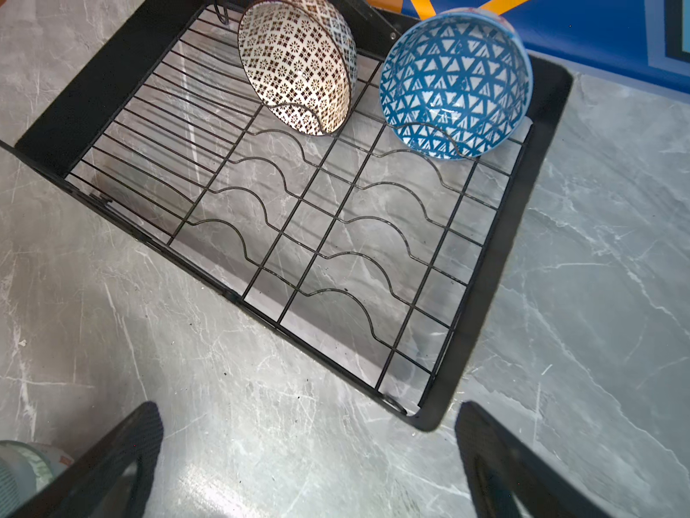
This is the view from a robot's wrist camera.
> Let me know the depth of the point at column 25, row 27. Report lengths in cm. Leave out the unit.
36.7
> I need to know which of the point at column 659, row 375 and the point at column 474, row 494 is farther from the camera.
point at column 659, row 375
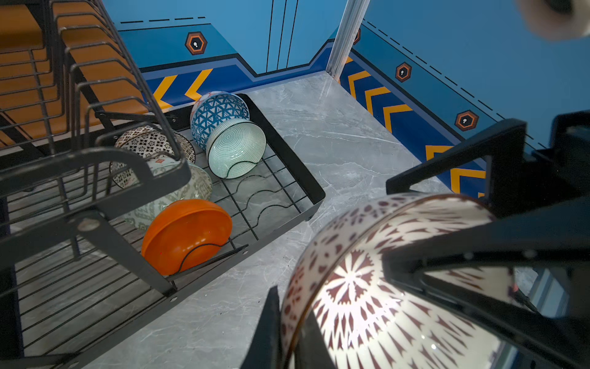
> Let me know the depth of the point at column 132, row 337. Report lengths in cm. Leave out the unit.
26.4
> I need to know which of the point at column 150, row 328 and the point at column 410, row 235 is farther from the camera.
point at column 150, row 328
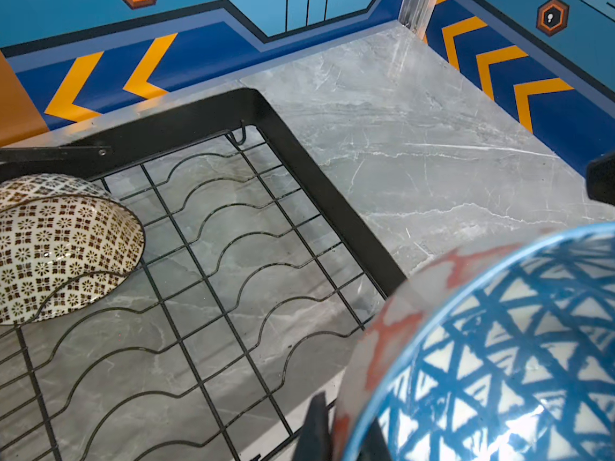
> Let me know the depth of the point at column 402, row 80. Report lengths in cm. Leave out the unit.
52.2
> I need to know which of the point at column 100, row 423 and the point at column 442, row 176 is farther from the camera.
point at column 442, row 176
